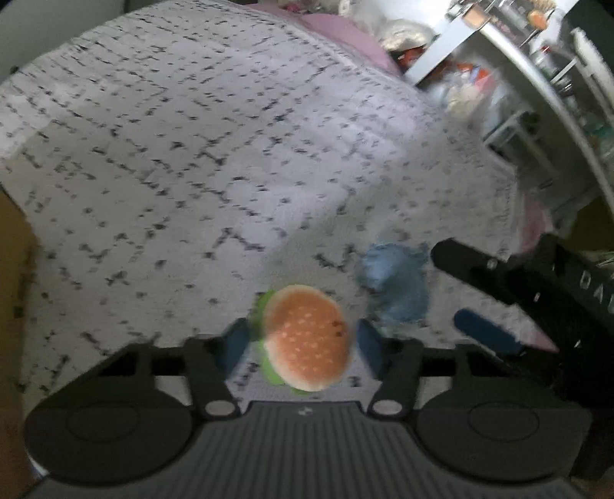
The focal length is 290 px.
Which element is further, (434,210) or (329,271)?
(434,210)

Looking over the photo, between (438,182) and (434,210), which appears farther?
(438,182)

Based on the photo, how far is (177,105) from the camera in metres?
0.222

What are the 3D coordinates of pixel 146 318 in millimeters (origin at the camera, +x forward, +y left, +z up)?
(142, 90, -35)

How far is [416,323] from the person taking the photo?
20.4cm

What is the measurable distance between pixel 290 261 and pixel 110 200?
0.135m

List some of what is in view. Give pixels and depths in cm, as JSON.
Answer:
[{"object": "white patterned bedspread", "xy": [191, 153], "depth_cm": 20.1}, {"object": "plush burger", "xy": [307, 338], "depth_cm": 12.7}, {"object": "blue denim soft toy", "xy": [395, 284], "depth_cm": 18.8}]

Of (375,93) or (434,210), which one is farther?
(375,93)

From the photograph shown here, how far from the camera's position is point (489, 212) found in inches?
13.54

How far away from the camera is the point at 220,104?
241 millimetres

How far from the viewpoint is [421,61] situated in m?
0.502

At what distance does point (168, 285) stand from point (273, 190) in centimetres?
10.1

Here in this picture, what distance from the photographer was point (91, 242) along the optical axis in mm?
148

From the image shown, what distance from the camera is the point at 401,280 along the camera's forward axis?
18.9cm

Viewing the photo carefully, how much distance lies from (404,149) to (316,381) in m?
0.280

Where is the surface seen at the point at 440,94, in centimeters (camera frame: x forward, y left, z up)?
(71.3, -42.7, 50.5)

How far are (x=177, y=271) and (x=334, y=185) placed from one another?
0.455 feet

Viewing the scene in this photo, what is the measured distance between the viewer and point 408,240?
0.234 metres
